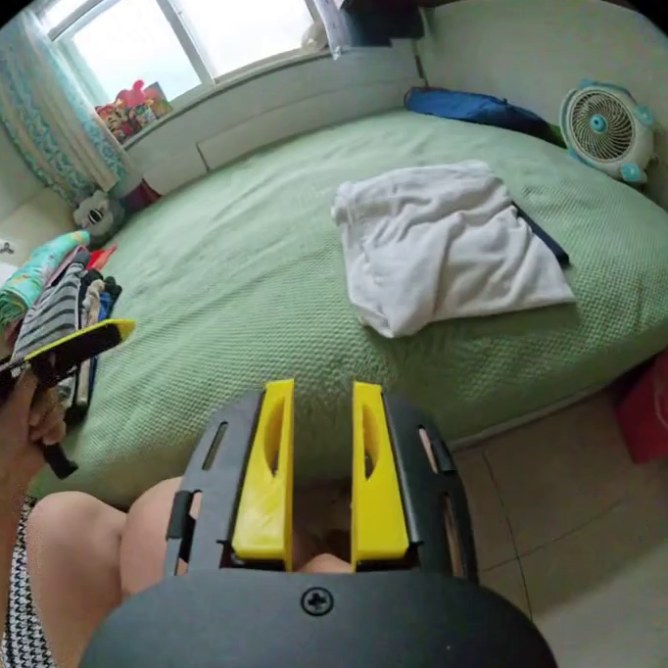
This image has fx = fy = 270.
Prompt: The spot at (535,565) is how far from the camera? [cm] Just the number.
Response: 37.9

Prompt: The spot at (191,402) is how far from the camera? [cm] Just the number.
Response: 31.4

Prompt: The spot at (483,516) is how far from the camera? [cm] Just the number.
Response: 50.1

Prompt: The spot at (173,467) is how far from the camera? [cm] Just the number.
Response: 30.3

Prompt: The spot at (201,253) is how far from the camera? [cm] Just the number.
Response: 57.8

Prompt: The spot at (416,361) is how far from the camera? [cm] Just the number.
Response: 27.1

